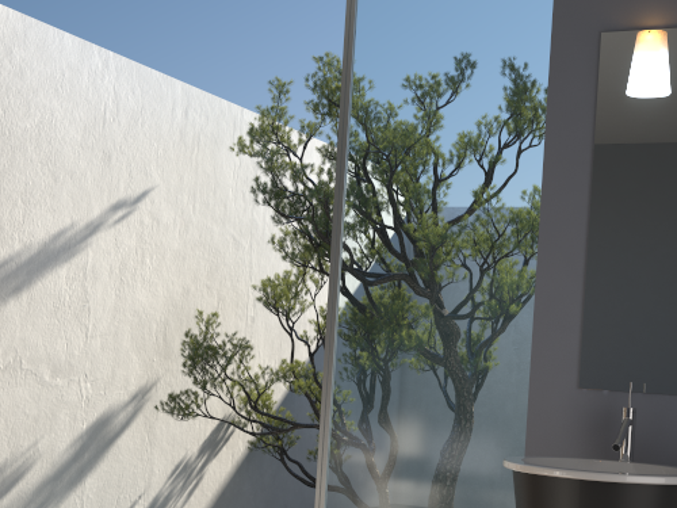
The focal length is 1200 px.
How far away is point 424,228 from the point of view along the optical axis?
468 cm

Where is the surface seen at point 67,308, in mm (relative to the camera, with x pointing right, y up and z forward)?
(-1541, -313, 6889)

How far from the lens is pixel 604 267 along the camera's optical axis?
4208 millimetres

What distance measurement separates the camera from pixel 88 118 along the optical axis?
23.2 ft

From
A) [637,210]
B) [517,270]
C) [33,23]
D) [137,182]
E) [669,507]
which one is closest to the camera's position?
[669,507]

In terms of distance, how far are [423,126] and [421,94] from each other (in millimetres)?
129

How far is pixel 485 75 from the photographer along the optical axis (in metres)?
4.64

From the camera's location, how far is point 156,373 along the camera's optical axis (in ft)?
25.1

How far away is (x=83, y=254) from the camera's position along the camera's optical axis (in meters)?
7.02

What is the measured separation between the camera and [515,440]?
174 inches

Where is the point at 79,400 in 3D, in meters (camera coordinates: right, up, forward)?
(-1.50, -0.85, 6.98)

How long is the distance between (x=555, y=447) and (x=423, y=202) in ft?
3.62

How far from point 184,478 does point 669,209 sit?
4.68m

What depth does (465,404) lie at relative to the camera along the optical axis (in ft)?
14.8

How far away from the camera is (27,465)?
21.6 feet

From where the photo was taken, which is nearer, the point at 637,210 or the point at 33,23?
the point at 637,210

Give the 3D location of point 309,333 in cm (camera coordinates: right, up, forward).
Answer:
(-23, -63, 945)

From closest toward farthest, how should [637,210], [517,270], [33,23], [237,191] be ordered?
1. [637,210]
2. [517,270]
3. [33,23]
4. [237,191]

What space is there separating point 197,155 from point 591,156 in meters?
4.19

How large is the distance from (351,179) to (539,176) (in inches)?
30.9

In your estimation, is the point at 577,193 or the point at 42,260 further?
the point at 42,260

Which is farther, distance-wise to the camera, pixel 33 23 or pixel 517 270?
pixel 33 23

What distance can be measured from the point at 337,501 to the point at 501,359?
889 millimetres
